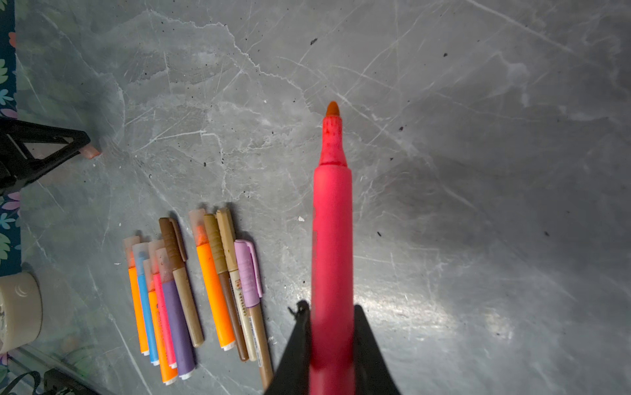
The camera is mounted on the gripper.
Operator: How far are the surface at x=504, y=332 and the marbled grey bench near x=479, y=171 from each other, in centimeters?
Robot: approx. 9.6 centimeters
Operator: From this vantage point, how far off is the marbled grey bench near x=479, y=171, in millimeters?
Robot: approx. 143 millimeters
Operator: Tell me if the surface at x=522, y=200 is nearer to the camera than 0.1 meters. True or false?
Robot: false
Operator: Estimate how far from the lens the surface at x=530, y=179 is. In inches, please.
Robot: approx. 5.2 inches
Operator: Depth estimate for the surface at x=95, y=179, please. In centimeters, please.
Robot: approx. 33.0 centimeters
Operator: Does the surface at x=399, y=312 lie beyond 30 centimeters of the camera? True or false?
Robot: false
